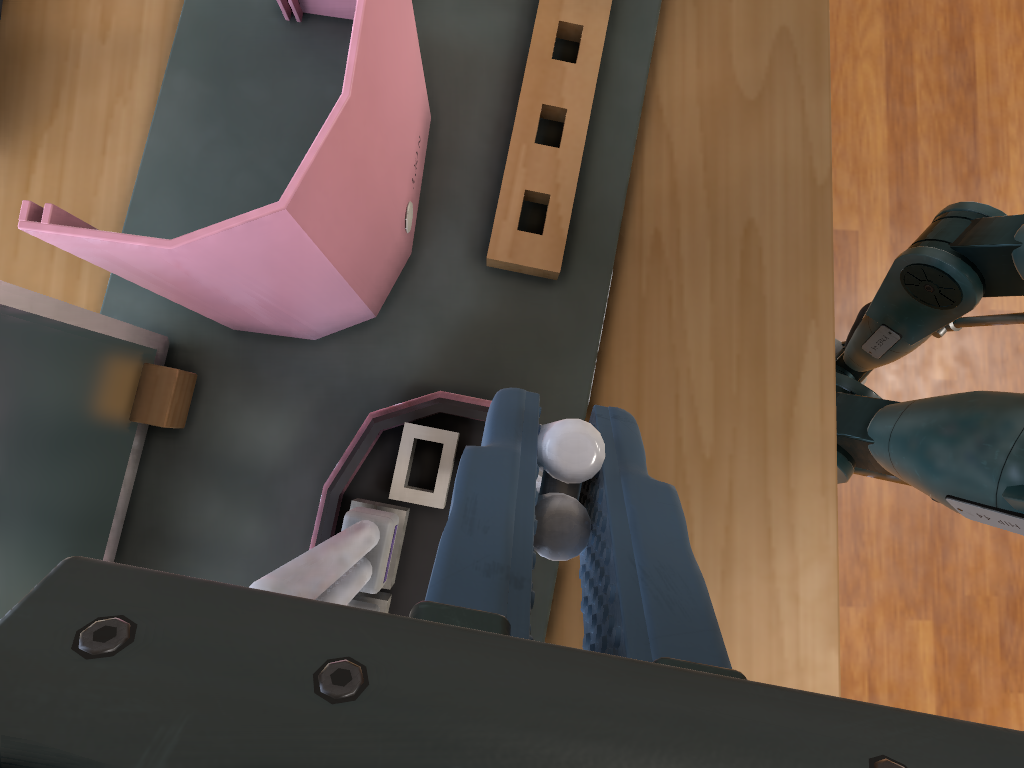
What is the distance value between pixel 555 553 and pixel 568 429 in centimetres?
2.3

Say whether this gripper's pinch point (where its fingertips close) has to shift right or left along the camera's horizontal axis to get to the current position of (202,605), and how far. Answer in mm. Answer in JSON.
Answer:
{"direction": "left", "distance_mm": 40}

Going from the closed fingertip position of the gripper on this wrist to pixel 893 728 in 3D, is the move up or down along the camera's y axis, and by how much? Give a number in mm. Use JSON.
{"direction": "down", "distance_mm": 22}

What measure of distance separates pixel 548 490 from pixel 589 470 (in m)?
0.011

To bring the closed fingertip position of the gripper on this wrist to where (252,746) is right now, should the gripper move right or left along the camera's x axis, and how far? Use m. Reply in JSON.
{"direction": "left", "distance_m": 0.031}

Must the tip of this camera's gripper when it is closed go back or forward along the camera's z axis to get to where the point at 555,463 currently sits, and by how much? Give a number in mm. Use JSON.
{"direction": "back", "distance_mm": 34}

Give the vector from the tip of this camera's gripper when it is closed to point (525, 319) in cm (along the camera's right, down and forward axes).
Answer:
(-0.3, -4.8, 20.1)

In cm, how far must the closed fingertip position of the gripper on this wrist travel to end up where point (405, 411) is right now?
15.8

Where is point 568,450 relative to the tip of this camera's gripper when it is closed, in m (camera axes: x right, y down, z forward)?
(0.000, 0.000, -0.034)

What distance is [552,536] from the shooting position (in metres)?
0.116

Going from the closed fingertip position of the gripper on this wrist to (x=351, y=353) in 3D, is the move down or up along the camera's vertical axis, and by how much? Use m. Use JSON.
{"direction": "up", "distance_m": 0.029}

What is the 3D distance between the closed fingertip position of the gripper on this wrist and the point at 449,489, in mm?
160

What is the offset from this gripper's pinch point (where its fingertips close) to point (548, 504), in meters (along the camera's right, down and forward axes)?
(-0.004, 0.010, -0.034)

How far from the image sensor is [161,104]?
1.169 ft

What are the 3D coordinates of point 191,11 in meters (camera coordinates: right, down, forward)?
(-0.183, -0.212, 0.363)

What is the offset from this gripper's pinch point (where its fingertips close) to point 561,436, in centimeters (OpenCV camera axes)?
(-0.2, -0.2, -3.4)

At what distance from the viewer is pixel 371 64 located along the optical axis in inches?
8.45

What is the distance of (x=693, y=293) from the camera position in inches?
14.59

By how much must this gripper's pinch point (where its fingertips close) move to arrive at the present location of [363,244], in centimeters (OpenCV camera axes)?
(-7.4, -7.2, 12.0)
